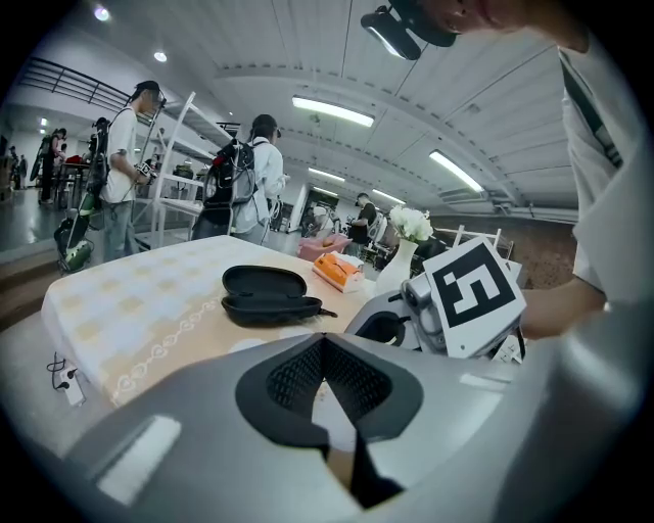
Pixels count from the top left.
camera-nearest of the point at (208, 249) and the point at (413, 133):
point at (208, 249)
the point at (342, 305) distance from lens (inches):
15
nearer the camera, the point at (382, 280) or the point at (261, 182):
point at (382, 280)
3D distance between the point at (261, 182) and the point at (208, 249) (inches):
27
